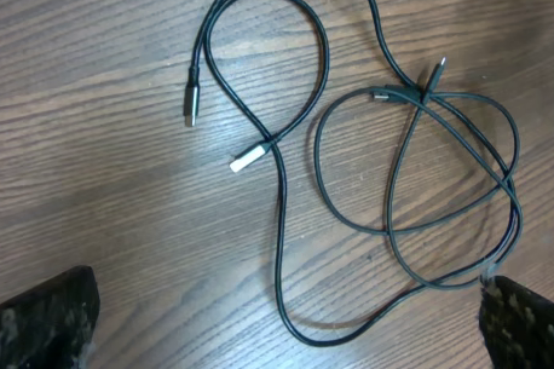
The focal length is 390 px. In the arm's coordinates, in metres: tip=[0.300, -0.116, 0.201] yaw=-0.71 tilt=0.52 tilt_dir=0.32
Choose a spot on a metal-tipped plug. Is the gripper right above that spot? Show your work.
Metal-tipped plug: at (258, 150)
Going straight down, the gripper lands at: (216, 190)
Offset right in the picture ≈ 0.030 m
Offset up in the picture ≈ 0.031 m
Picture right, in the arm's axes = (cos(yaw), sin(yaw)) = (cos(-0.71), sin(-0.71)) = (0.758, -0.652)
Picture up, in the arm's axes = (-sin(yaw), cos(yaw)) = (0.652, 0.758)
Move = offset right · picture right + offset up · picture up = 0.030 · (0.758, -0.652) + 0.031 · (0.652, 0.758) = (0.043, 0.004) m
New position = tip + move = (0.300, -0.116) + (0.043, 0.004) = (0.343, -0.112) m
Length of the move = √(0.043² + 0.004²) = 0.043 m
Lined up (within 0.02 m)? 0.043 ≥ 0.02, so no
